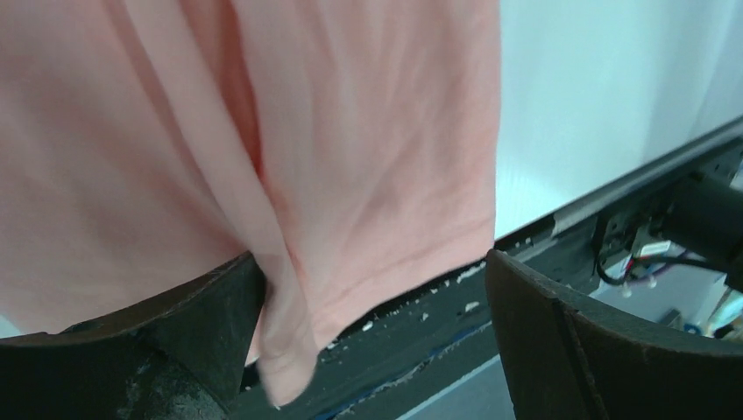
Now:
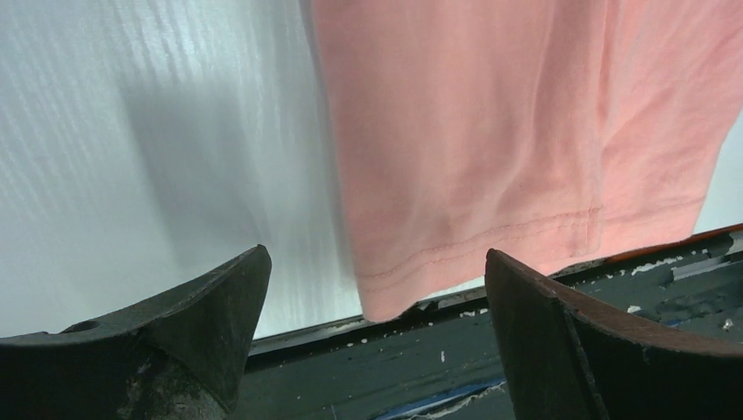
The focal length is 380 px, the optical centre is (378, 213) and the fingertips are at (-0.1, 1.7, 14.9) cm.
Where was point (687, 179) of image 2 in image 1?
[468, 207]
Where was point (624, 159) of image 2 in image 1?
[394, 208]
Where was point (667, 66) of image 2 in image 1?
[404, 118]
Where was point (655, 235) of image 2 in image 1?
[454, 260]
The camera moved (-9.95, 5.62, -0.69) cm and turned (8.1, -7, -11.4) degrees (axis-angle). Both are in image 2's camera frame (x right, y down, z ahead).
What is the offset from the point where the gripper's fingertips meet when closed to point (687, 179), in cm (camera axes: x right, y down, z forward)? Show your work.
In image 1: (468, 207)
Lens distortion: small
Without the rotation = (468, 207) rotated by (-8.1, 7, 11.4) degrees = (514, 285)
Parallax in x = 514 - 687 = -173 px
Pixels from centre = 514 - 378 = 136 px
Depth = (focal length * move right - pixels from centre * move ahead) / parallax = (380 * (-9.95) - 136 * (-0.69)) / (-173) = (-3781 - (-93.84)) / (-173) = -3687.16 / (-173) = 21.3 cm
Right of the camera ≈ 17.6 cm
Down from the camera ≈ -1.9 cm
Offset = (right, down, depth) - fingertips = (17.6, -1.9, 21.3) - (-0.1, 1.7, 14.9) = (17.7, -3.6, 6.4) cm
If I closed now, would that point be between the fingertips? no
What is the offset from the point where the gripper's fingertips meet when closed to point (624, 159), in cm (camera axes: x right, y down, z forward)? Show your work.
In image 1: (394, 208)
Lens distortion: small
Without the rotation = (394, 208) rotated by (-8.1, 7, 11.4) degrees = (436, 270)
Parallax in x = 436 - 624 = -188 px
Pixels from centre = 436 - 378 = 58 px
Depth = (focal length * move right - pixels from centre * move ahead) / parallax = (380 * (-9.95) - 58 * (-0.69)) / (-188) = (-3781 - (-40.02)) / (-188) = -3740.98 / (-188) = 19.9 cm
Right of the camera ≈ 13.1 cm
Down from the camera ≈ -2.9 cm
Offset = (right, down, depth) - fingertips = (13.1, -2.9, 19.9) - (-0.1, 1.7, 14.9) = (13.2, -4.6, 5.0) cm
If I closed now, would that point be between the fingertips? no
